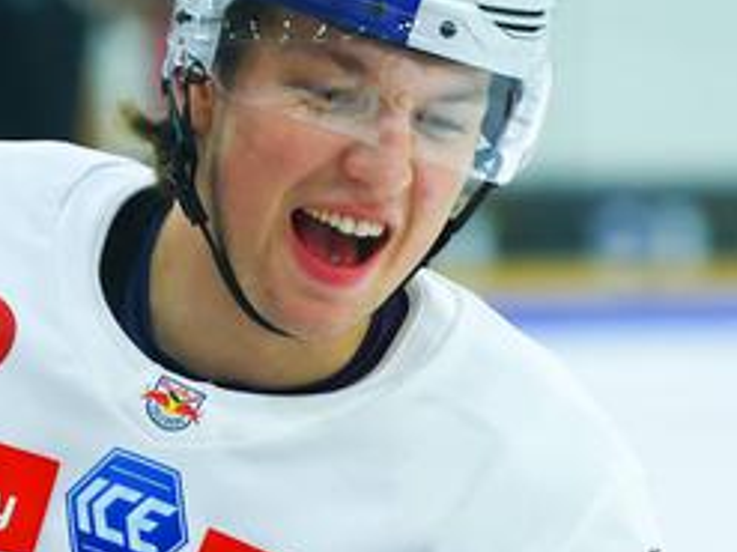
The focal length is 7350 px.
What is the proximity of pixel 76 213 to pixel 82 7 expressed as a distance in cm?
787

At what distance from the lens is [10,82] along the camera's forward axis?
12.3 metres

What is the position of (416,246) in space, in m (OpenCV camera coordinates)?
(0.03, -0.02, 4.22)

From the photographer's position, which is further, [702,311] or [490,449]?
[702,311]

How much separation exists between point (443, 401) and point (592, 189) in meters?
12.8

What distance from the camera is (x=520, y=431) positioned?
431 centimetres

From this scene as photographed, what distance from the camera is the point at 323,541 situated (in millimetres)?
4229

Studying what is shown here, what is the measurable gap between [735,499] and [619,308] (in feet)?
1.12

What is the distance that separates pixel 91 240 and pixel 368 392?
22 centimetres

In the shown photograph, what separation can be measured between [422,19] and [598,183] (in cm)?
1305

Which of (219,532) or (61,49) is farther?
(61,49)

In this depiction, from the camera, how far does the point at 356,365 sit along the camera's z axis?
4.35 meters

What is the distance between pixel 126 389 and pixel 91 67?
830 cm

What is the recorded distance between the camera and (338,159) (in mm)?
4174

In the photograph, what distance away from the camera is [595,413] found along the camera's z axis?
4436 mm

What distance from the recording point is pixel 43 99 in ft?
40.2

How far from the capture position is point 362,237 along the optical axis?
4205mm

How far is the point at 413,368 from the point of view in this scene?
4328mm

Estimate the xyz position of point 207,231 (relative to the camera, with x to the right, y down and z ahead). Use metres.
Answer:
(-0.09, -0.03, 4.31)

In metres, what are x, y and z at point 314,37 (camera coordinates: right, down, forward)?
(-0.03, -0.14, 4.20)

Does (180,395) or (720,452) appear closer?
(180,395)
